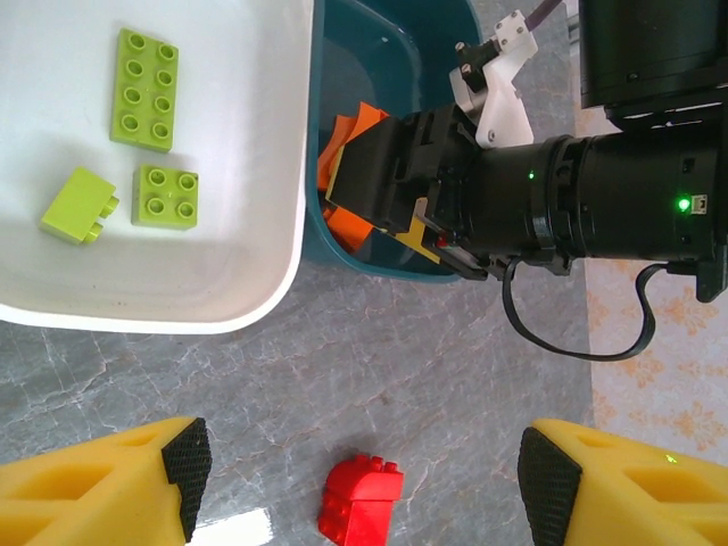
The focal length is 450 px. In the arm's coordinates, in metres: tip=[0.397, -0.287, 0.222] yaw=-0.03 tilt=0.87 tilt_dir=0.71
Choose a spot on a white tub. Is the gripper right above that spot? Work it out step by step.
White tub: at (206, 279)
Where the gripper would land: (130, 364)
Error right in the picture ≈ 0.041 m
Error up in the picture ≈ 0.049 m
Picture right, in the arm's axes = (cos(yaw), sin(yaw)) = (cos(-0.03), sin(-0.03)) = (1.000, -0.030)
Picture up, in the arm's axes = (-sin(yaw), cos(yaw)) = (0.030, 1.000)
Move = error right × picture right + error up × picture up = 0.041 × (1.000, -0.030) + 0.049 × (0.030, 1.000) = (0.042, 0.048) m
New position = tip + move = (0.397, -0.287) + (0.042, 0.048) = (0.439, -0.239) m
Length of the move = √(0.042² + 0.048²) = 0.064 m
Lined up (within 0.02 m)? 0.064 ≥ 0.02, so no
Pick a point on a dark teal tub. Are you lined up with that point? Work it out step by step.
Dark teal tub: at (382, 51)
Where the gripper would land: (130, 364)
Error right in the picture ≈ 0.189 m
Error up in the picture ≈ 0.251 m
Picture right, in the arm's axes = (cos(yaw), sin(yaw)) = (cos(-0.03), sin(-0.03)) = (1.000, -0.030)
Picture up, in the arm's axes = (-sin(yaw), cos(yaw)) = (0.030, 1.000)
Move = error right × picture right + error up × picture up = 0.189 × (1.000, -0.030) + 0.251 × (0.030, 1.000) = (0.197, 0.245) m
New position = tip + move = (0.397, -0.287) + (0.197, 0.245) = (0.594, -0.042) m
Length of the move = √(0.197² + 0.245²) = 0.314 m
Lined up (within 0.02 m)? 0.314 ≥ 0.02, so no
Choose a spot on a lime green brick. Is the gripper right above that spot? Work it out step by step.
Lime green brick: at (145, 90)
Where the gripper would land: (130, 364)
Error right in the picture ≈ 0.000 m
Error up in the picture ≈ 0.155 m
Picture right, in the arm's axes = (cos(yaw), sin(yaw)) = (cos(-0.03), sin(-0.03)) = (1.000, -0.030)
Picture up, in the arm's axes = (-sin(yaw), cos(yaw)) = (0.030, 1.000)
Move = error right × picture right + error up × picture up = 0.000 × (1.000, -0.030) + 0.155 × (0.030, 1.000) = (0.005, 0.155) m
New position = tip + move = (0.397, -0.287) + (0.005, 0.155) = (0.402, -0.132) m
Length of the move = √(0.005² + 0.155²) = 0.155 m
Lined up (within 0.02 m)? 0.155 ≥ 0.02, so no
